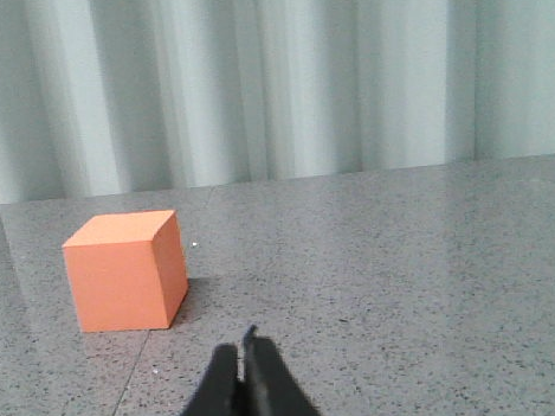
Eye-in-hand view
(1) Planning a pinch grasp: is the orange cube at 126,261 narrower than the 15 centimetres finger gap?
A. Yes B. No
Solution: A.
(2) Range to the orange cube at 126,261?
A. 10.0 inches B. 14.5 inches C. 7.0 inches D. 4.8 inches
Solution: B.
